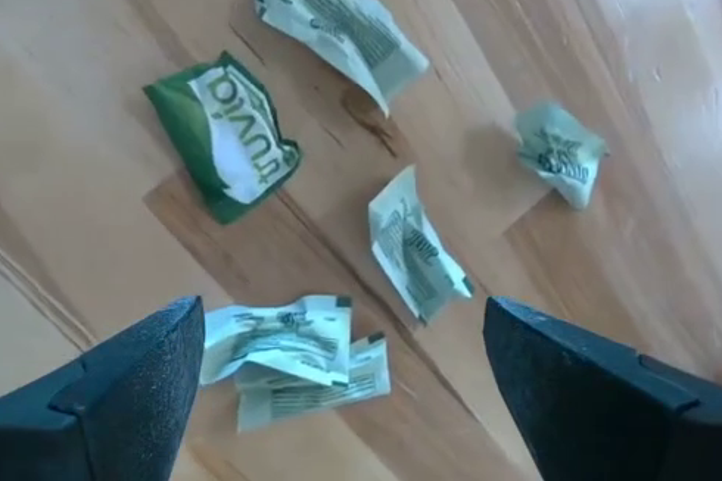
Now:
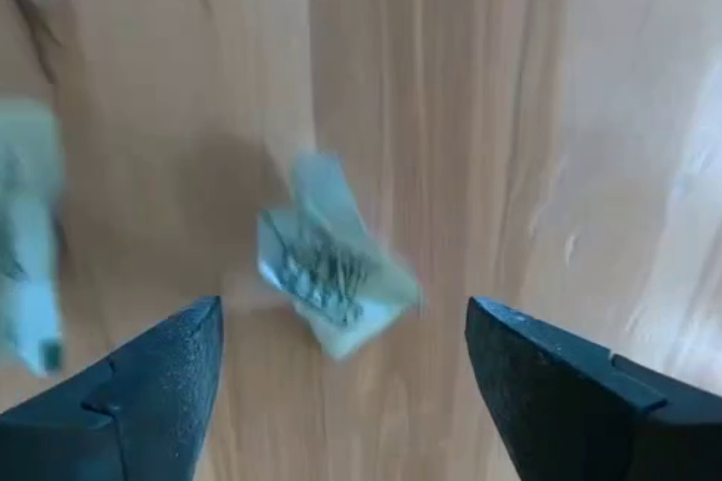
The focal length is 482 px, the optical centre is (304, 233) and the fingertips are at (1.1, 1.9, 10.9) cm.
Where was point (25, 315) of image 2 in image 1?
[449, 270]
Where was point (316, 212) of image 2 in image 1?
[549, 129]
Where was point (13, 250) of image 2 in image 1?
[426, 242]
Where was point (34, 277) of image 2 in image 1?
[440, 250]
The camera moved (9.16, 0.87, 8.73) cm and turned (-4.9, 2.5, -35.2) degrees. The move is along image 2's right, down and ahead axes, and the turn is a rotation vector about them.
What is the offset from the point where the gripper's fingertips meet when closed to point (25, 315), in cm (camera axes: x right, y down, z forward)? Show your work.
Same point in image 1: (449, 270)
Lens distortion: small
Corrected for the turn = (449, 270) rotated by (4.9, -2.5, 35.2) degrees = (392, 300)
Parallax in x = 392 − 25 = 367 px
Pixels from centre = 392 − 304 = 88 px
Depth = (focal length × move right − pixels from centre × move ahead) / parallax = (482 × 9.16 − 88 × 8.73) / 367 = (4415.12 − 768.24) / 367 = 3646.88 / 367 = 9.9 cm
Right of the camera = (x − centre x) × depth / focal length = (25 − 304) × 9.9 / 482 = -5.7 cm
Down from the camera = (y − centre y) × depth / focal length = (315 − 233) × 9.9 / 482 = 1.7 cm
Offset = (right, down, depth) − fingertips = (-5.7, 1.7, 9.9) − (1.1, 1.9, 10.9) = (-6.8, -0.2, -1.0) cm
If I closed now, would that point be between the fingertips? no
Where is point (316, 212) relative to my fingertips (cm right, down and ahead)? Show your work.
Same point in image 1: (549, 129)
Lens distortion: small
Corrected for the turn = (549, 129) rotated by (4.9, -2.5, 35.2) degrees = (553, 244)
Parallax in x = 553 − 316 = 237 px
Pixels from centre = 553 − 304 = 249 px
Depth = (focal length × move right − pixels from centre × move ahead) / parallax = (482 × 9.16 − 249 × 8.73) / 237 = (4415.12 − 2173.77) / 237 = 2241.35 / 237 = 9.5 cm
Right of the camera = (x − centre x) × depth / focal length = (316 − 304) × 9.5 / 482 = 0.2 cm
Down from the camera = (y − centre y) × depth / focal length = (212 − 233) × 9.5 / 482 = -0.4 cm
Offset = (right, down, depth) − fingertips = (0.2, -0.4, 9.5) − (1.1, 1.9, 10.9) = (-0.9, -2.3, -1.4) cm
If I closed now, would that point be between the fingertips? no
